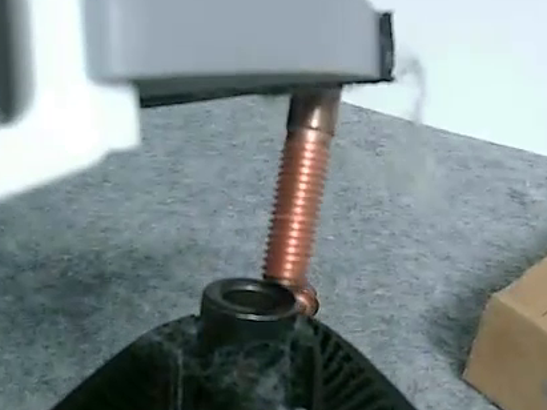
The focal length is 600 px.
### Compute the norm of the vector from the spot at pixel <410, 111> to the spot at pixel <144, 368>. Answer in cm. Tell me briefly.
It's about 43.0 cm.

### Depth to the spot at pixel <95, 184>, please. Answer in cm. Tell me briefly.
39.8 cm or so.

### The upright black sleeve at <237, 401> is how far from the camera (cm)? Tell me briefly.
It's roughly 10.6 cm from the lens.

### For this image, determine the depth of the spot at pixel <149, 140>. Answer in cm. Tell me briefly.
Estimated at 45.4 cm.

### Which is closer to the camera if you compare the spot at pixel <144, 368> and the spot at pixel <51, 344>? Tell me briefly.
The spot at pixel <144, 368> is closer.

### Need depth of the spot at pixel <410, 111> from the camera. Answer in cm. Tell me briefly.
49.9 cm or so.

